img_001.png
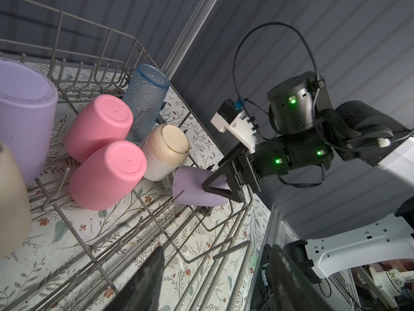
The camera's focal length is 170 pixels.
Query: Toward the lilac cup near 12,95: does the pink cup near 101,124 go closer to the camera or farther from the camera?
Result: closer
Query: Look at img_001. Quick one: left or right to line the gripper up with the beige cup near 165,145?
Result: left
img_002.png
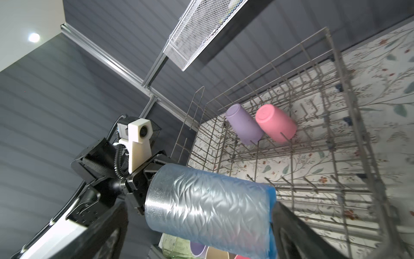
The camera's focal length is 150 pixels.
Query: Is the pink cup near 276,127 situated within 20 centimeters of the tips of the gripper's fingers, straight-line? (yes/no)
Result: No
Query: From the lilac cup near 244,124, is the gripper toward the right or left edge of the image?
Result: left
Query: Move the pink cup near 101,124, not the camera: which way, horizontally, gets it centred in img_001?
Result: right
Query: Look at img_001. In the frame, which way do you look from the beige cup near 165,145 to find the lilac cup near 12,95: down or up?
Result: up
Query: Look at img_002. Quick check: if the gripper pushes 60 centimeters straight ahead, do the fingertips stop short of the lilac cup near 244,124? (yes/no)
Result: No
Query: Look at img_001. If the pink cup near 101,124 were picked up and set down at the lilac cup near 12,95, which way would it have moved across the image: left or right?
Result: left
